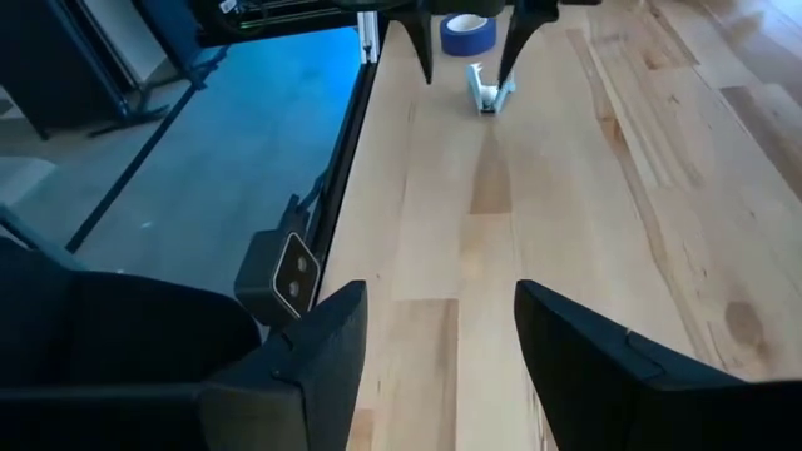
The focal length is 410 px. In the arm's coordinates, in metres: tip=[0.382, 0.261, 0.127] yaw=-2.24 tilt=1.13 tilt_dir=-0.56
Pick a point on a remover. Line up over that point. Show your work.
Remover: at (486, 92)
Where the gripper would land: (488, 439)
Offset right in the image ≈ 0.037 m
Offset up in the image ≈ 0.283 m
Image right, in the arm's axes = (cos(yaw), sin(yaw)) = (cos(-2.24), sin(-2.24)) = (-0.620, -0.784)
Image up, in the arm's axes = (-sin(yaw), cos(yaw)) = (0.784, -0.620)
Move = offset right · image right + offset up · image up = 0.037 · (-0.620, -0.784) + 0.283 · (0.784, -0.620) = (0.199, -0.204) m
New position = tip + move = (0.382, 0.261) + (0.199, -0.204) = (0.581, 0.057) m
Distance to move = √(0.199² + (-0.204)²) = 0.285 m
Lined up to begin with (within 0.02 m)? 0.285 ≥ 0.02, so no
